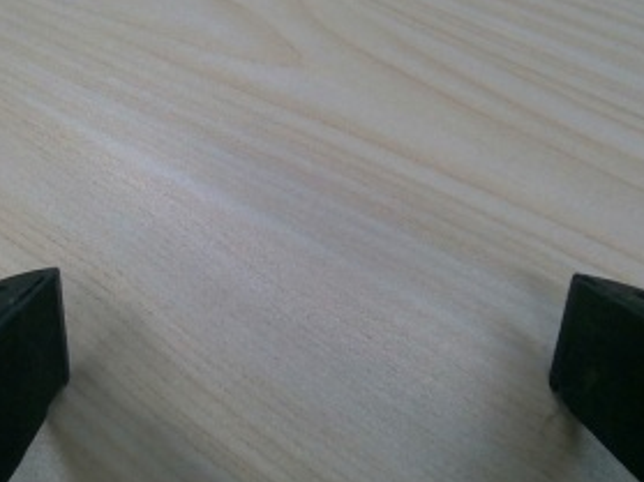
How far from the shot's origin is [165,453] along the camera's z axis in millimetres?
88

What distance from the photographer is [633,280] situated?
116 millimetres

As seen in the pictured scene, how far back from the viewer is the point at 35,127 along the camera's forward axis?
0.117 meters

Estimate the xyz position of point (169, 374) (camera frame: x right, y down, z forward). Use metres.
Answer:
(-0.030, 0.026, 0.095)

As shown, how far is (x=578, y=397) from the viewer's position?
0.089m

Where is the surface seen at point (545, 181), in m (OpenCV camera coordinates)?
(0.052, -0.014, 0.126)

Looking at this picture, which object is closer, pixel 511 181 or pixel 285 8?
pixel 511 181

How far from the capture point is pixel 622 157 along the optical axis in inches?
5.20

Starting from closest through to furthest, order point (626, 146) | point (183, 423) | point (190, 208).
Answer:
point (183, 423), point (190, 208), point (626, 146)

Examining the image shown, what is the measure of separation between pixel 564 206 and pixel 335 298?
0.193ft

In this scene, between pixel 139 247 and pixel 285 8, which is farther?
pixel 285 8

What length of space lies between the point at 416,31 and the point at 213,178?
75 mm

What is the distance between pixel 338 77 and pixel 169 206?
0.058 meters

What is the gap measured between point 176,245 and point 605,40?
132 mm

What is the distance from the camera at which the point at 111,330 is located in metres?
0.097

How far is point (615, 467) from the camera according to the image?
3.84 inches

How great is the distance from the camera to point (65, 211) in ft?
0.354

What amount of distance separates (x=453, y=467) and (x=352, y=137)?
2.99 inches

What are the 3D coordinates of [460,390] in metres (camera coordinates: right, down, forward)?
(0.026, 0.029, 0.100)

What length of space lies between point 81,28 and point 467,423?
0.454 ft

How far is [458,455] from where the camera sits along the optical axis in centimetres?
9.5

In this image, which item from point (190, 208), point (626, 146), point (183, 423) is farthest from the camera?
point (626, 146)
